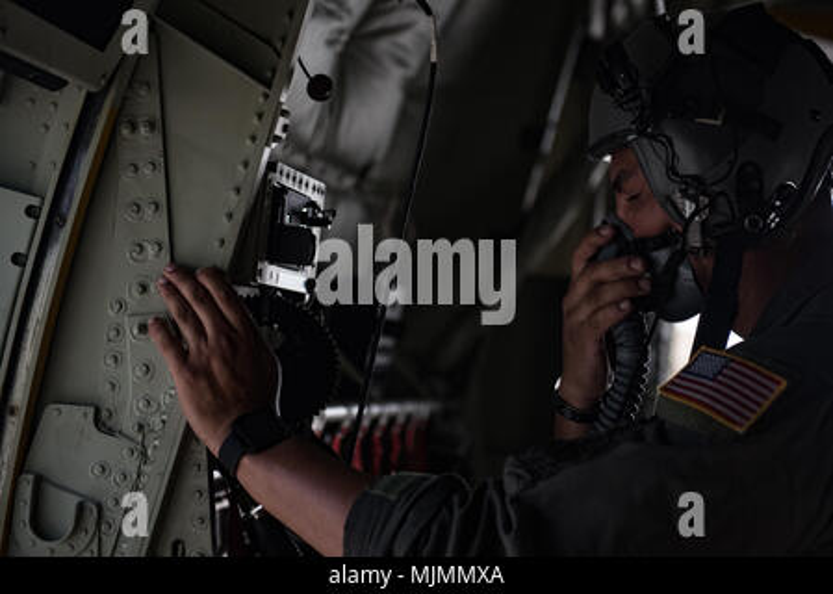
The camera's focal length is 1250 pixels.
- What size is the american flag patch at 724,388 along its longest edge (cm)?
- 8.6 cm
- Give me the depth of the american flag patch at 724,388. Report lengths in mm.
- 974 mm
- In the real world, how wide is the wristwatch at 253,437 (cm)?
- 3.3 cm
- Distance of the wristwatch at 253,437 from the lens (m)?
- 1.027 m
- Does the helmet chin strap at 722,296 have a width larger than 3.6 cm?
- no
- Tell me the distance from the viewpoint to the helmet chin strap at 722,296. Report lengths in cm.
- 110.6 cm
